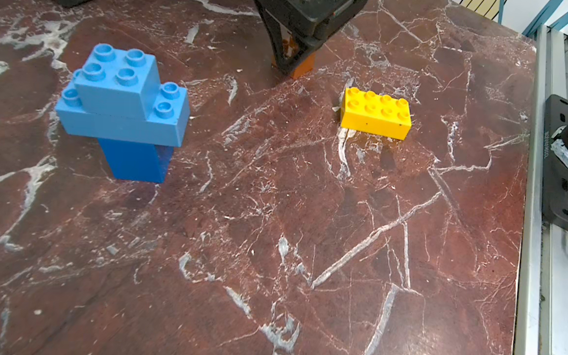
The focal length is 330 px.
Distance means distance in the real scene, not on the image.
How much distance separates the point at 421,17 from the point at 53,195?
0.474m

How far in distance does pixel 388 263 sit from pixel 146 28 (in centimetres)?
31.2

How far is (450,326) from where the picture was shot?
0.210 m

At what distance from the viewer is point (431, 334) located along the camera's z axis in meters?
0.206

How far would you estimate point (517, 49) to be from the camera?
453mm

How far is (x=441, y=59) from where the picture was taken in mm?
404

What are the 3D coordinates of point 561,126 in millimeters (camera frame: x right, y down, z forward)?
(319, -55, 340)

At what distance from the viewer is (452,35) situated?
0.445 meters

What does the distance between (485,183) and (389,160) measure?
0.319ft

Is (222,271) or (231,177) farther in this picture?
(231,177)

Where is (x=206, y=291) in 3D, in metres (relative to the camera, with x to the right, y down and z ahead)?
(-0.046, 0.066, 0.209)

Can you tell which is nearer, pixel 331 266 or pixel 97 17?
pixel 331 266

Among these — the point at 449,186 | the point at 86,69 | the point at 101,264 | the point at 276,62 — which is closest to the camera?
the point at 86,69

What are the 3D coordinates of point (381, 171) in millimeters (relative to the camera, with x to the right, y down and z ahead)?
(88, -5, 283)

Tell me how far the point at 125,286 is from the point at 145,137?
3.27 inches

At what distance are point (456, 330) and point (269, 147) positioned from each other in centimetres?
19.2

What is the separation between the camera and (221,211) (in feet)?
0.793

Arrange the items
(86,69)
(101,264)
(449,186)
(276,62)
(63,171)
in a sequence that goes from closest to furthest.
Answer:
1. (86,69)
2. (101,264)
3. (63,171)
4. (449,186)
5. (276,62)

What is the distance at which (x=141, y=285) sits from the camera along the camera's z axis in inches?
8.16

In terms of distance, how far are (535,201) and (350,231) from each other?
0.194 metres

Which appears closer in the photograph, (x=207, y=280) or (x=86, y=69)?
(x=86, y=69)

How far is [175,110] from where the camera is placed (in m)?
0.210

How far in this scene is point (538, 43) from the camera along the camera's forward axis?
47.9cm
